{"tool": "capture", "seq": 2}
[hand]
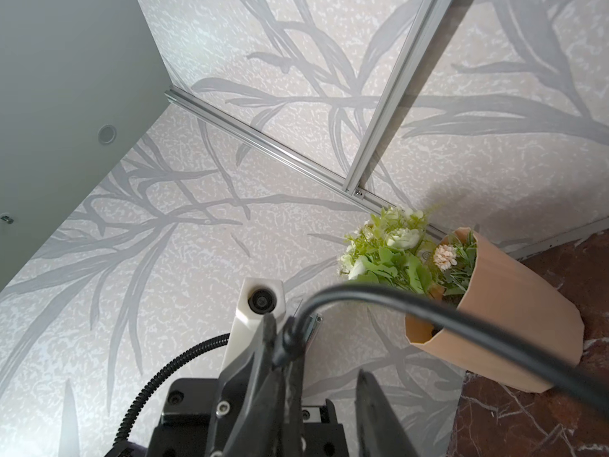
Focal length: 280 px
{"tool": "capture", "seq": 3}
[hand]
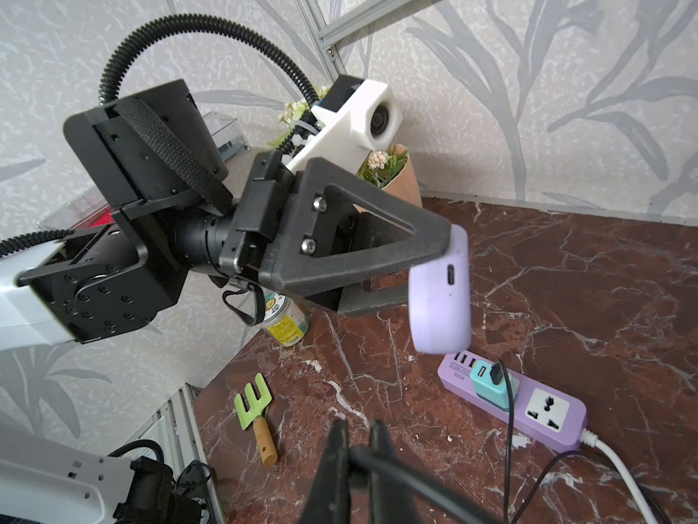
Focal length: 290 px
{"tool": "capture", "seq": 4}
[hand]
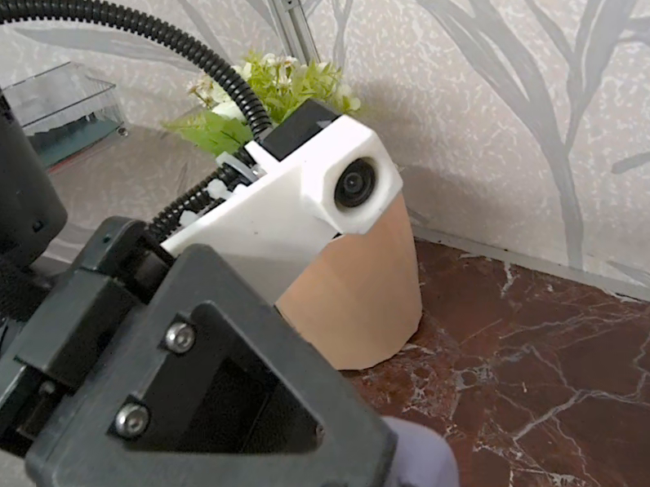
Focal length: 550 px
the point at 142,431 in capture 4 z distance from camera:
141 millimetres.
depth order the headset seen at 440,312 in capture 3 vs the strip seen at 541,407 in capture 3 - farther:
The strip.
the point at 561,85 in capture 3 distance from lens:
433 millimetres.
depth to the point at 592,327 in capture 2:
371 millimetres.
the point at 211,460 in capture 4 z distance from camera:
129 millimetres.
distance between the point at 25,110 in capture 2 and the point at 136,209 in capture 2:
1036 millimetres.
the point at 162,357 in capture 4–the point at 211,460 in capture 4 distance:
28 millimetres.
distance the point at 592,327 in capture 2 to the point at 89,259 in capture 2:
917 millimetres.
